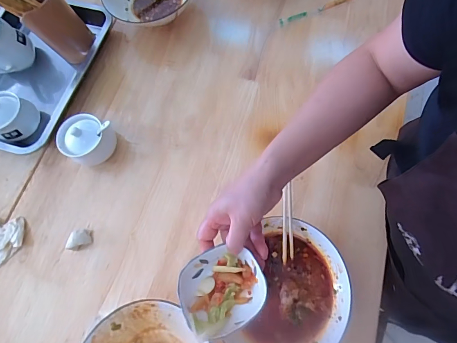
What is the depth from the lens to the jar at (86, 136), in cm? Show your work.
Opposite edges: (55, 139), (117, 139)
Actual span parallel to the image plane: about 11.5 cm
Span in pixels = 117 - 55 = 62 px
Focal length: about 330 px
Depth = focal length * actual span / span in pixels = 330 * 11.5 / 62 = 61.2 cm
